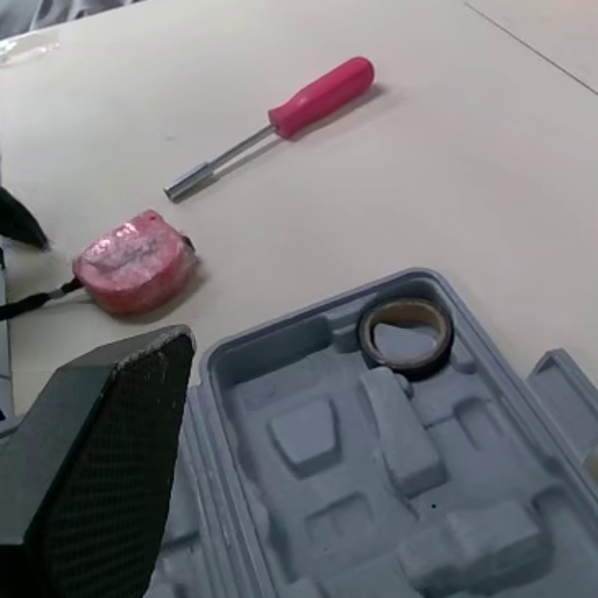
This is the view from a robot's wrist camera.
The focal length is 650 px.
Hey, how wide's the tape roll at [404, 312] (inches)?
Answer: ~1.7 in.
